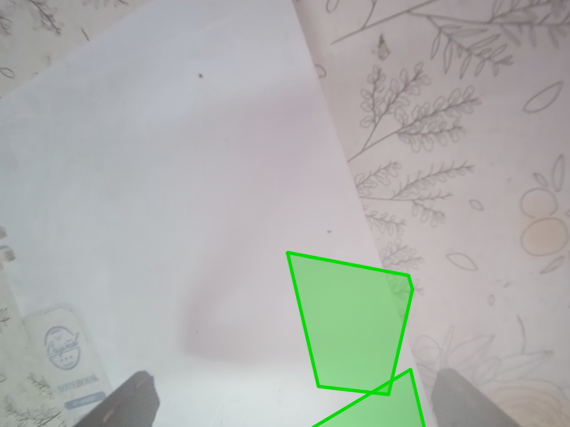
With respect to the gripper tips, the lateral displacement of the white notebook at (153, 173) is 5.5 centimeters to the left.
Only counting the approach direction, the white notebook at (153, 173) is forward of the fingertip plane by 4.5 centimeters.
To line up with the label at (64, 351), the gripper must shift left.
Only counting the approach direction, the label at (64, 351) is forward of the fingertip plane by 3.1 centimeters.
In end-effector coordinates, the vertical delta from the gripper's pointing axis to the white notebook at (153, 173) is 5.5 centimeters up.
